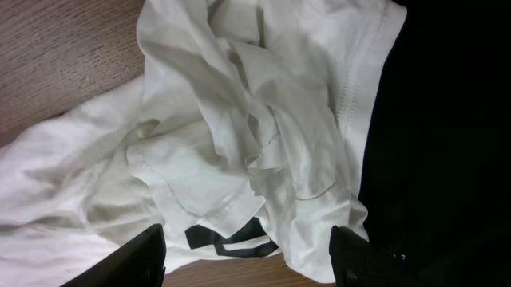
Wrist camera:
> whats the distance to the white fabric at (x=112, y=160) from the gripper fingers
Report lengths in millimetres. No need to be exact.
151 millimetres
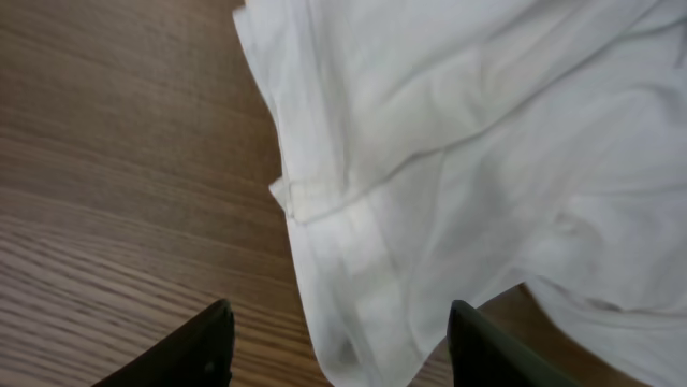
> whats the distance to the fabric at (x=480, y=118) from the gripper fingers
Report lengths in millimetres. No need to be exact.
154 millimetres
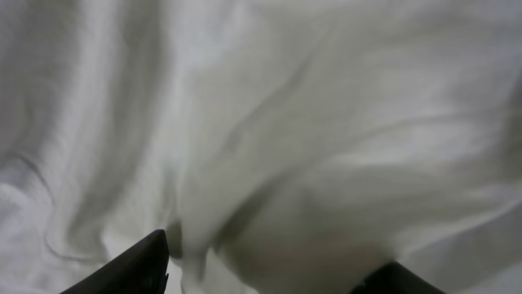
> whats the distance to the white fabric at (x=149, y=81) from the gripper fingers
Report lengths in millimetres. No need to be exact.
77 millimetres
